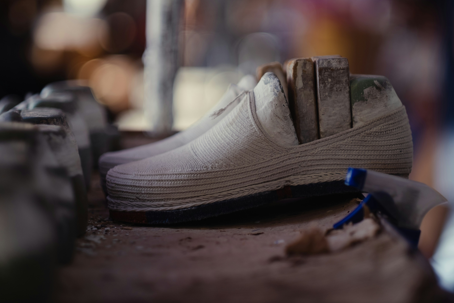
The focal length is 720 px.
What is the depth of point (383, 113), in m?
0.64
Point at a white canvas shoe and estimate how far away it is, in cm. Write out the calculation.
Pixel: (254, 164)
Edges: (108, 192), (409, 132)
Size in the image = √((409 - 108)² + (192 - 132)²) = 307 px
Actual size ≈ 26.9 cm
Distance from the camera = focal length × actual size / size in the image = 720 × 26.9 / 307 = 63.1 cm
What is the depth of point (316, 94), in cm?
63.5
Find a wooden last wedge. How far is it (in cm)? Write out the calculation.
Pixel: (302, 98)
Edges: (299, 58), (307, 141)
Size in the image = √((307 - 299)² + (141 - 58)²) = 83 px
Actual size ≈ 7.4 cm
Distance from the camera = focal length × actual size / size in the image = 720 × 7.4 / 83 = 64.2 cm
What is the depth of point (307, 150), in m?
0.63
